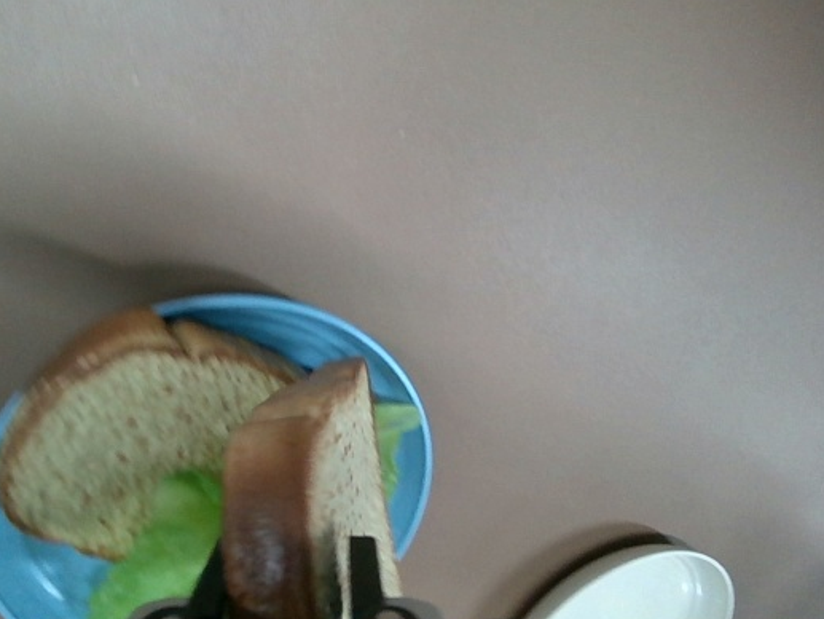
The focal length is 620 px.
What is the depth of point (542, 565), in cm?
40.0
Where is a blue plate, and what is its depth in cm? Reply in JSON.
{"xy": [37, 581], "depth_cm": 26.6}
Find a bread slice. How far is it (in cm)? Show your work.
Location: (144, 398)
Endpoints: (30, 533), (210, 328)
Size in pixels = √((210 − 30)² + (533 − 328)²) = 273 px
Actual size ≈ 10.3 cm
Distance from the camera = focal length × actual size / size in pixels = 620 × 10.3 / 273 = 23.4 cm
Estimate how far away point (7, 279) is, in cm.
23.2
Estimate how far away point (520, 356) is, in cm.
32.7
